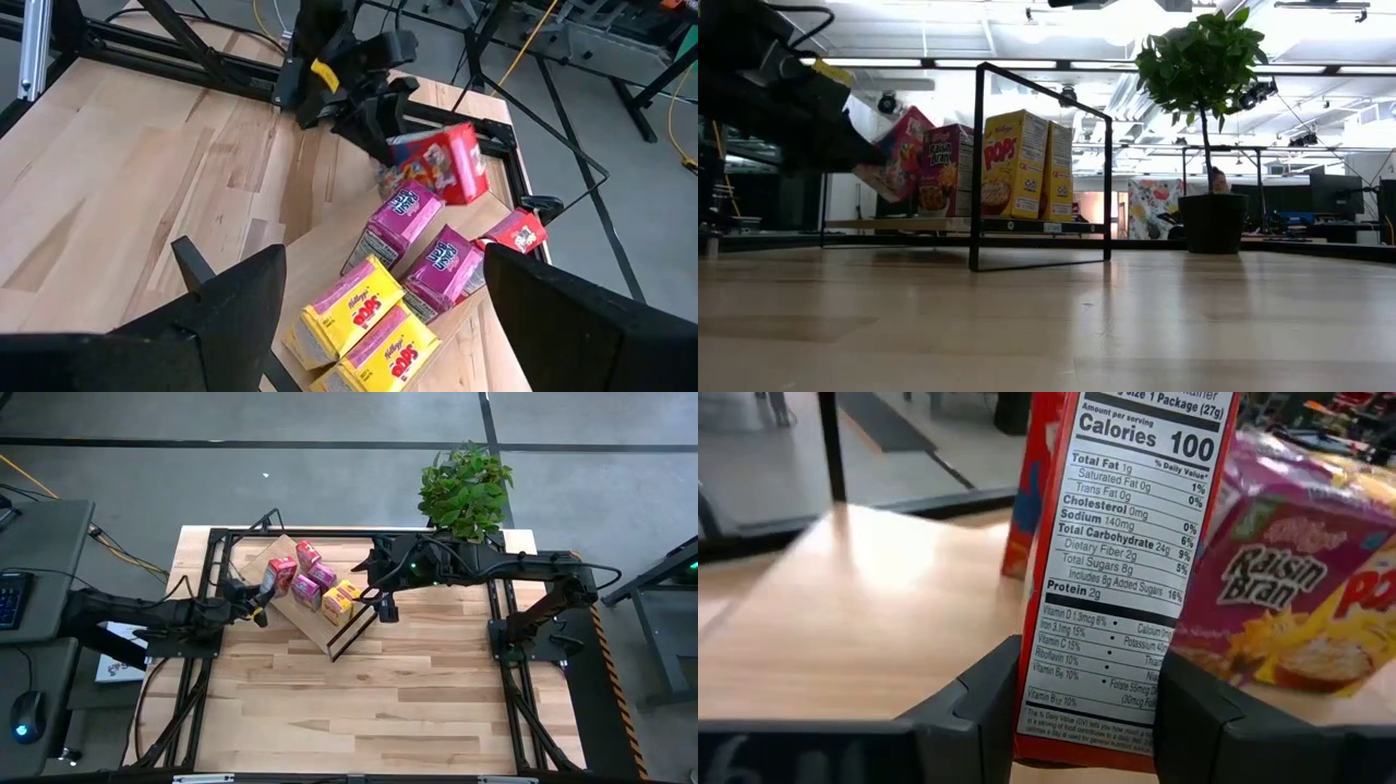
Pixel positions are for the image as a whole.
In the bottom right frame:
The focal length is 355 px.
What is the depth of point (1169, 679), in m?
0.077
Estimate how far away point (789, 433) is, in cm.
226.6
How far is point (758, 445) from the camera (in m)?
2.045
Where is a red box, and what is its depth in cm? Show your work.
Pixel: (1130, 565)
Edge pixels: (1036, 556), (1186, 588)
Size in the image = sqrt((1186 - 1036)^2 + (588 - 556)^2) = 153 px
Real size: about 3.8 cm
Depth = focal length * real size / size in the image = 355 * 3.8 / 153 = 8.8 cm
